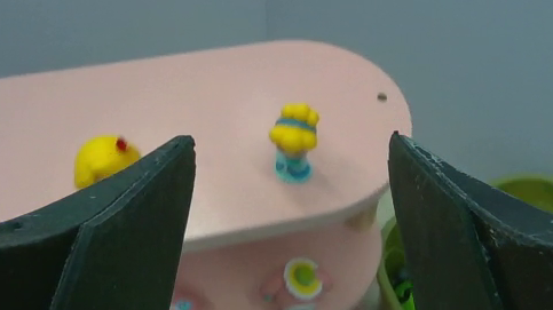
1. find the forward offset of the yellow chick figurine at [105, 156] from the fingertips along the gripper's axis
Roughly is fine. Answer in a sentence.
The fingertips would come level with the yellow chick figurine at [105, 156] after a forward move of 46 millimeters.
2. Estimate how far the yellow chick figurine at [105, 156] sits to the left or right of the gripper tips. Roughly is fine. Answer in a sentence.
Relative to the jaws, the side-to-side position of the yellow chick figurine at [105, 156] is 101 millimeters to the left.
